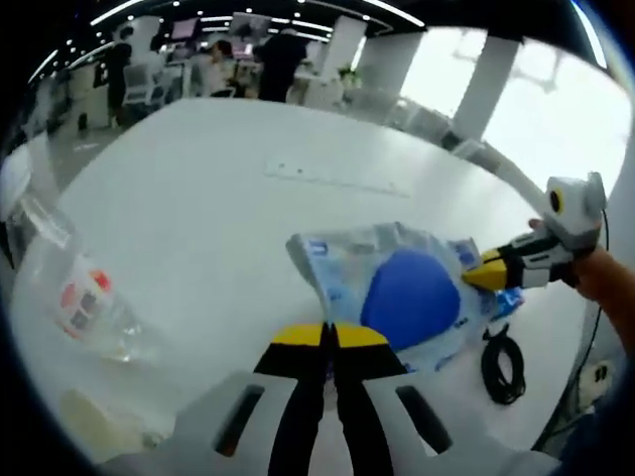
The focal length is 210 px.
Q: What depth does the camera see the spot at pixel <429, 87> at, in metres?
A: Roughly 2.616 metres.
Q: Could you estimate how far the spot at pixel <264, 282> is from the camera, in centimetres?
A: Roughly 20.4 centimetres.
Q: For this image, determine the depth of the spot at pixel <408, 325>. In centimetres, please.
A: Roughly 13.4 centimetres.
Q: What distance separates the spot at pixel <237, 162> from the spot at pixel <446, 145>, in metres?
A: Roughly 2.527 metres.
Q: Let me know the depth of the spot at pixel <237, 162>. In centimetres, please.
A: Roughly 34.7 centimetres.
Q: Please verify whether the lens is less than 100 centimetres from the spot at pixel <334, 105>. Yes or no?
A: No.
